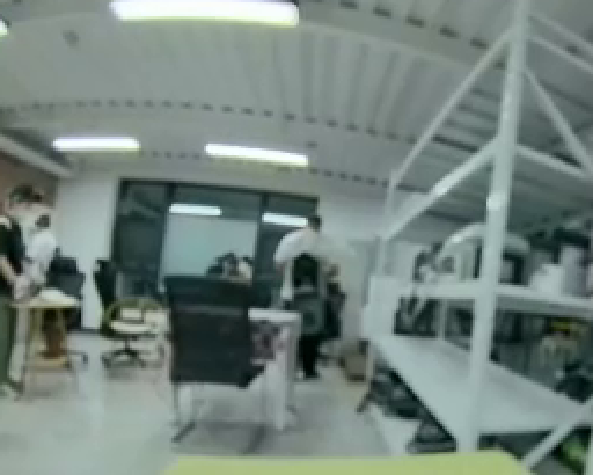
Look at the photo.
distance from camera to point (334, 360)? Measure in m. Just the number.

4.73

the depth at point (228, 170)? Measure in m. Just the number.

5.81

I want to know how far point (494, 378) is from the camera. Measure in m. Just the number.

1.30

Any idea how far point (441, 17) is from point (334, 360)? Measure in m. Just the number.

4.09

How far away does point (156, 415) sit from the point where this was shot? Measure in m. Just the number.

2.51

From where the camera is, is point (450, 415) the more distant one compared to point (441, 17)?

No

